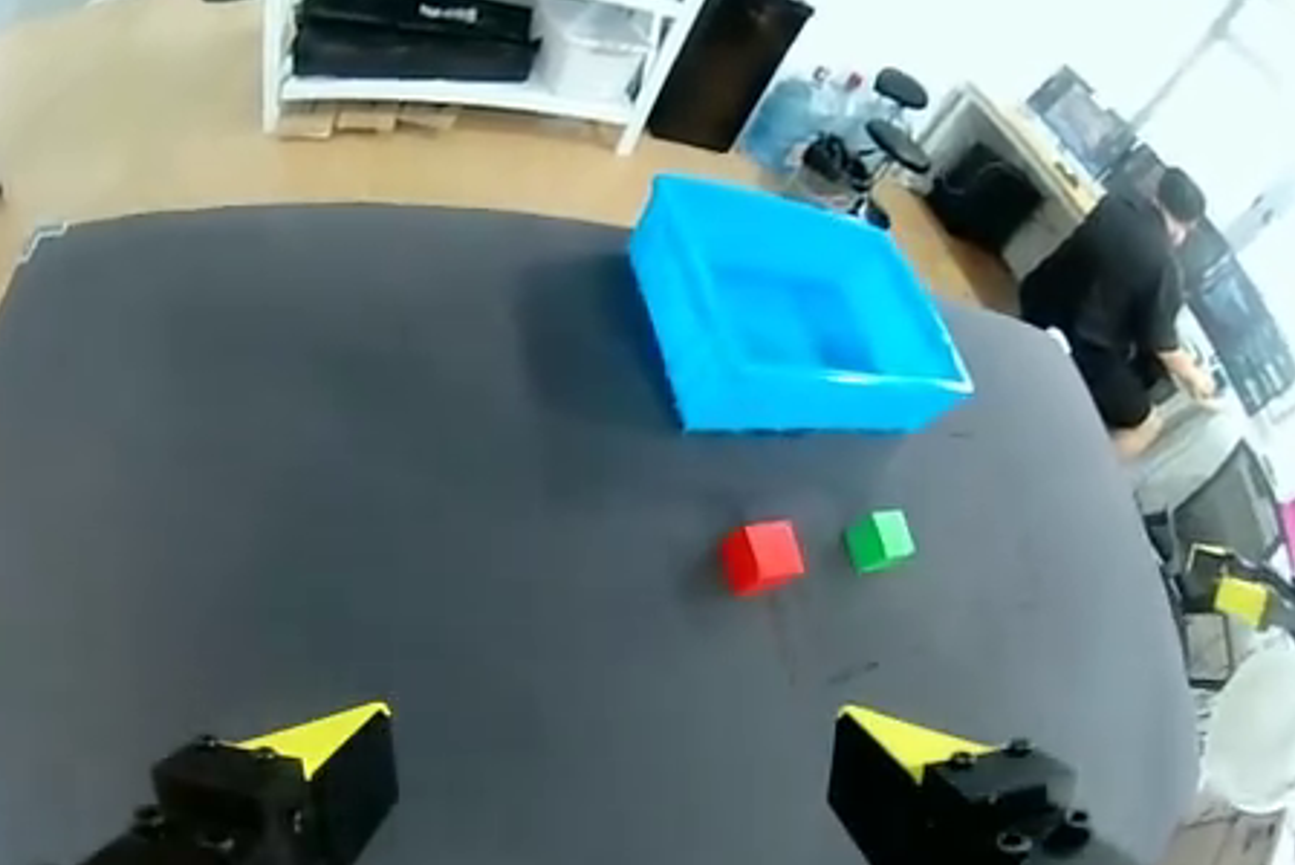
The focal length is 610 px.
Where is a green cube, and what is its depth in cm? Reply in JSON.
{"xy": [883, 545], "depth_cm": 34.7}
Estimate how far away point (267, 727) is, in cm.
21.4
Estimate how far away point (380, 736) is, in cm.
10.1
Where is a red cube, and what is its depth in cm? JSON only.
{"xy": [761, 554], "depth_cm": 31.1}
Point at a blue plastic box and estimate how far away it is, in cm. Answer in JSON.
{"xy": [793, 313], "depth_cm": 45.1}
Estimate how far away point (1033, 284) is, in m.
1.538
